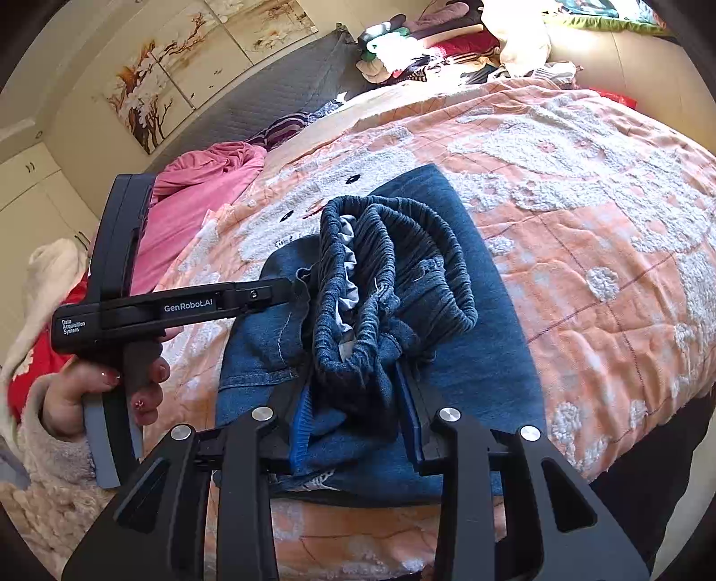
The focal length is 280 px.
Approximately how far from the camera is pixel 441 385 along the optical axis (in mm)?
127

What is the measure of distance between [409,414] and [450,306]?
0.150 ft

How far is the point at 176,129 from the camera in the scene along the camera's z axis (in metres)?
1.64

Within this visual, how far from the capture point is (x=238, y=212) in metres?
0.54

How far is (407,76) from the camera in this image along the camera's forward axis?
120.9 cm

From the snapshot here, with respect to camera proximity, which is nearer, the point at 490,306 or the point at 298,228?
the point at 490,306

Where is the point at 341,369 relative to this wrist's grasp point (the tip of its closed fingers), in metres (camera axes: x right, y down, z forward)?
(-0.006, -0.011, -0.037)

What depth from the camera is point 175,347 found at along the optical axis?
1.074 feet

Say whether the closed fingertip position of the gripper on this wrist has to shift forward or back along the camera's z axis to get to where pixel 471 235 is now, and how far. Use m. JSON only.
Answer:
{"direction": "forward", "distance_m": 0.032}

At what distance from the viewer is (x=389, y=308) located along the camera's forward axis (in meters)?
0.11

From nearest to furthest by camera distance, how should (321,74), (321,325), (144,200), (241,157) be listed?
(321,325) → (144,200) → (241,157) → (321,74)

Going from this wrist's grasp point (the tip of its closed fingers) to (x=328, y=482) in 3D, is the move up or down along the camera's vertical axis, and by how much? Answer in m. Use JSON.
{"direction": "down", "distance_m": 0.051}

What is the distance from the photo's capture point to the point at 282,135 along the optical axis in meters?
1.50

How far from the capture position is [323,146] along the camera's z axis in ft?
2.27

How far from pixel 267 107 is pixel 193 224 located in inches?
58.13

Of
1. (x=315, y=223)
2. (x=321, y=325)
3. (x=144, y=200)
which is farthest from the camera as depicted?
(x=315, y=223)

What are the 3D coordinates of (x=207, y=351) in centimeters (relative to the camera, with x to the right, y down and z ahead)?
(-16.2, 6.3, 26.6)

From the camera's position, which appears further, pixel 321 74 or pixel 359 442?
pixel 321 74

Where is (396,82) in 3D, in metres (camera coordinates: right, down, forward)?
(0.251, -1.299, 1.296)

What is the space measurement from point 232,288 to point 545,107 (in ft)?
1.44

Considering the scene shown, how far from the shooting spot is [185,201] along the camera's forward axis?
709 mm

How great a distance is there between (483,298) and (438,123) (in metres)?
0.38

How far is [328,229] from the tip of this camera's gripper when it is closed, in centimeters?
7.0

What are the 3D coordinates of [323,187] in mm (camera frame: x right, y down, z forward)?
(-49, -166, 402)

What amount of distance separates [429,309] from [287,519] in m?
0.15

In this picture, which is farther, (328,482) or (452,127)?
(452,127)

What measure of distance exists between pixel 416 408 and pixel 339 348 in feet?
0.12
